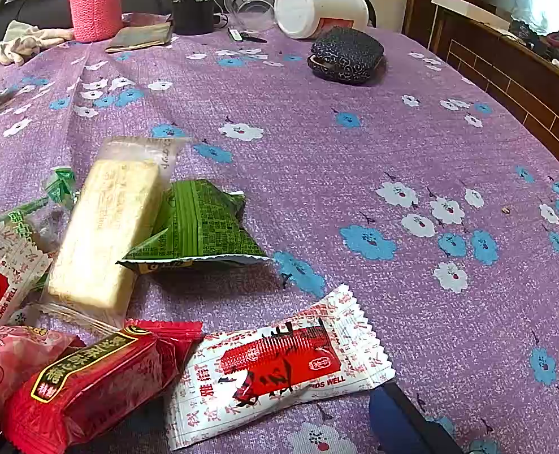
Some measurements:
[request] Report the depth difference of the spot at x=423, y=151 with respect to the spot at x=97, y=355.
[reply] Approx. 0.164 m
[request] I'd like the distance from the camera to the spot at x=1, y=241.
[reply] Approx. 0.110 m
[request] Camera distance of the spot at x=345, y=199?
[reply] Approx. 0.189 m
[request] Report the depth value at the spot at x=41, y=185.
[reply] Approx. 0.171 m
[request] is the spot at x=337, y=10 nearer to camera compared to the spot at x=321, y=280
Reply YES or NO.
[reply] NO
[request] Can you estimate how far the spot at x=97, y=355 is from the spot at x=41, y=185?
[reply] Approx. 0.144 m
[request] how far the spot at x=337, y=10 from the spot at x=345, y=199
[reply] Approx. 0.349 m
